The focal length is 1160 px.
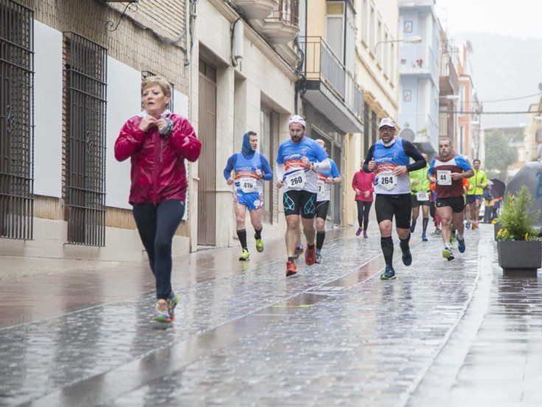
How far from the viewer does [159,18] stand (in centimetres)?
1797

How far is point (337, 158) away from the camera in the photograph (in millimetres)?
38246

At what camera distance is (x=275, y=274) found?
13658 millimetres

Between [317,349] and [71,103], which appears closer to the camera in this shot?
[317,349]

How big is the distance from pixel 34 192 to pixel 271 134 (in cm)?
1504

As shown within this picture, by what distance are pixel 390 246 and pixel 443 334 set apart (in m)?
5.44

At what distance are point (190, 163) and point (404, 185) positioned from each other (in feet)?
21.1

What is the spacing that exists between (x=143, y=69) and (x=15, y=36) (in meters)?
4.57

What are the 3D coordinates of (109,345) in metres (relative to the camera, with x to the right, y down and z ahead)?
(-1.00, 0.88, 7.14)

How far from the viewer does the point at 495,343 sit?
23.0 ft

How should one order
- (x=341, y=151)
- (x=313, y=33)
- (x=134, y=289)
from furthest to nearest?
(x=341, y=151) → (x=313, y=33) → (x=134, y=289)

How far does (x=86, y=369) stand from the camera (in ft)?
20.3

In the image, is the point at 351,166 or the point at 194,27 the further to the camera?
the point at 351,166

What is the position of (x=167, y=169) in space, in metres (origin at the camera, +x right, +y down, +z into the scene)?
(-0.74, -0.25, 8.29)

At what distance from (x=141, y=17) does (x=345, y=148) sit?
23.3 m

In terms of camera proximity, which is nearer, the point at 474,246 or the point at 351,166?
the point at 474,246

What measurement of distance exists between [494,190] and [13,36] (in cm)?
3104

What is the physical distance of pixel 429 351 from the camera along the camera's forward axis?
6.68 metres

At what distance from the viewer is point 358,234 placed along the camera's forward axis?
24.9 m

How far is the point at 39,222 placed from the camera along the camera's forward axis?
13475mm

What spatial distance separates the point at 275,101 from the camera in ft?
88.4

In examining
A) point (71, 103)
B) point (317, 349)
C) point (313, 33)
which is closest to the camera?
point (317, 349)

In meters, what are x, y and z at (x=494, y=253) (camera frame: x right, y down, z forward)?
(3.47, 0.78, 17.91)
